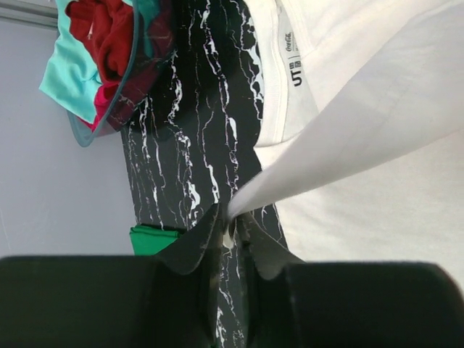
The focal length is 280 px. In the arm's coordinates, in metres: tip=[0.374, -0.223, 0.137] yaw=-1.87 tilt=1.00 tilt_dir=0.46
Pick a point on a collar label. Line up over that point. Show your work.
Collar label: pixel (293, 61)
Where the gripper would land: (341, 180)
Offset right in the image: about -0.052 m
Offset up in the image: about 0.098 m
Image right, in the arm's axes = (cos(yaw), sin(yaw)) = (cos(-1.87), sin(-1.87)) = (-0.295, -0.956)
Image up, in the arm's axes = (-sin(yaw), cos(yaw)) = (0.956, -0.295)
Move = offset right * image right + offset up * image up = -0.052 * (-0.295, -0.956) + 0.098 * (0.956, -0.295) = (0.109, 0.021) m
New position = tip + move = (0.374, -0.223) + (0.109, 0.021) = (0.483, -0.202) m
Distance to move = sqrt(0.109^2 + 0.021^2) = 0.111 m
Lined up before the move (within 0.02 m)? 0.111 >= 0.02, so no
